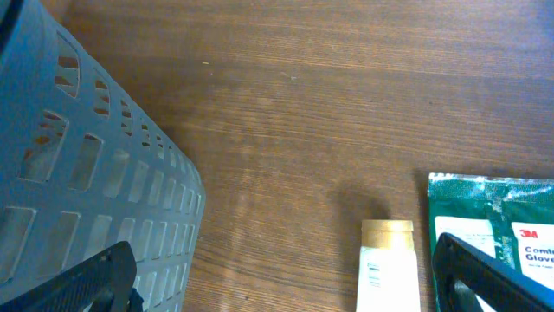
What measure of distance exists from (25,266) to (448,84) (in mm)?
405

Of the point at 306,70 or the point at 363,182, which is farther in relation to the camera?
the point at 306,70

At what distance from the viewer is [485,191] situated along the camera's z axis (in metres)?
0.283

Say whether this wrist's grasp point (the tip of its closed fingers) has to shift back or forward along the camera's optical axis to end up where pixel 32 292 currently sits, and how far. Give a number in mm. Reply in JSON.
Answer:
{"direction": "back", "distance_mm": 32}

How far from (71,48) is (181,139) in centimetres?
24.3

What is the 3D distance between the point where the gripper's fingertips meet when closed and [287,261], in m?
0.226

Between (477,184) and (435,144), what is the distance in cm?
6.0

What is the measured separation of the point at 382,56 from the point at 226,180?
254mm

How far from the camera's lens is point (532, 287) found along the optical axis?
6.1 cm

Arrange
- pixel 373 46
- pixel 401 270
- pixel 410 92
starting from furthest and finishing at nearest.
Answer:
1. pixel 373 46
2. pixel 410 92
3. pixel 401 270

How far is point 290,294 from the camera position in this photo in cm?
29.6

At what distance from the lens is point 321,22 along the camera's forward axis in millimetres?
391

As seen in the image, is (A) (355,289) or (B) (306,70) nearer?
(A) (355,289)

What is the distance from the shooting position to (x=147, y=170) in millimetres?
193

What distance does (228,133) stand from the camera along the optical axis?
36.2cm

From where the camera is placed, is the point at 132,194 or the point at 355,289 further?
the point at 355,289

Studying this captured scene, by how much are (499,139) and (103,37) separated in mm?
568

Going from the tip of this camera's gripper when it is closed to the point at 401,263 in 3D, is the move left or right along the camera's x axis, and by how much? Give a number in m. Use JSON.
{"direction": "right", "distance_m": 0.113}

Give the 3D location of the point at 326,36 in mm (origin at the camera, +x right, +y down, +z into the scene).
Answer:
(67, -164, 383)

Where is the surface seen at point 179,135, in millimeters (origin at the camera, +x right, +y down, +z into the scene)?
(-130, -28, 371)

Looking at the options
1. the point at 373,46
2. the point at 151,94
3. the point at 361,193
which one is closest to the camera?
the point at 361,193

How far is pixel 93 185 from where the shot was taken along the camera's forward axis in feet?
0.470

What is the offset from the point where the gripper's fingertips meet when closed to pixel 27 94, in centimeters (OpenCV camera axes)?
(-9.4, -5.7, 1.0)

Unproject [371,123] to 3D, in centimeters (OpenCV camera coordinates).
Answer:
(11.3, -4.0, 33.8)

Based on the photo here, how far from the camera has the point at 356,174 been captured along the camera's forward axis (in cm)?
32.3

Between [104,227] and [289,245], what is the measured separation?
20.0 centimetres

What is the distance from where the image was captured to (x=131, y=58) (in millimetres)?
422
